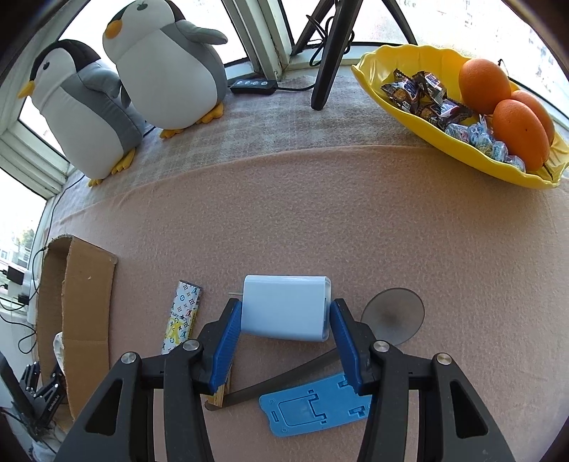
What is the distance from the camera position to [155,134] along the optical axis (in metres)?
0.273

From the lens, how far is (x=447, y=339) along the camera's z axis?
0.107 meters

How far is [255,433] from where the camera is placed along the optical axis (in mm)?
115

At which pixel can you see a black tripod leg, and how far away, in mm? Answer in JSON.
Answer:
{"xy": [327, 64], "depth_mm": 154}

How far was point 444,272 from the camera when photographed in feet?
0.398

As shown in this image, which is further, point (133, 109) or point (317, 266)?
point (133, 109)

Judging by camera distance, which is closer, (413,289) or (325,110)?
(413,289)

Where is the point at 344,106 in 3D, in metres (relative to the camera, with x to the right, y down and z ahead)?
(0.062, -0.148, 0.192)

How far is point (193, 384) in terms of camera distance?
0.200 feet

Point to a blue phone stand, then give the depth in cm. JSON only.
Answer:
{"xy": [313, 405], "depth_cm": 11.1}

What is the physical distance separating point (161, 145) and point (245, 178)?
0.577ft

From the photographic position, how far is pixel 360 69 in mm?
136

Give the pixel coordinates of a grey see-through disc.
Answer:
[393,315]

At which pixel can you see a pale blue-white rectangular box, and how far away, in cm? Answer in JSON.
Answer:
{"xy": [285, 307], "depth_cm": 11.2}

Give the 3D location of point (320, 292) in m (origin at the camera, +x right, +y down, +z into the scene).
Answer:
(0.018, 0.023, 0.110)

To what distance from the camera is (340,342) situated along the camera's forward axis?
3.56 inches

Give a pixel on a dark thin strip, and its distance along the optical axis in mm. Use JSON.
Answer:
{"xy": [285, 377], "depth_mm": 123}

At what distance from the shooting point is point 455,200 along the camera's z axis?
0.438 feet

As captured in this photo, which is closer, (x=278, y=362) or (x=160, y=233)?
(x=278, y=362)

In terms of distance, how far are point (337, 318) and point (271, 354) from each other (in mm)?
61

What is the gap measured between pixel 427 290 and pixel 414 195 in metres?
0.071

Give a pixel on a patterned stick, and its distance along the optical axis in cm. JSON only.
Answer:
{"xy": [183, 316], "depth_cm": 14.7}

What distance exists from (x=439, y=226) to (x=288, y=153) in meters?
0.138
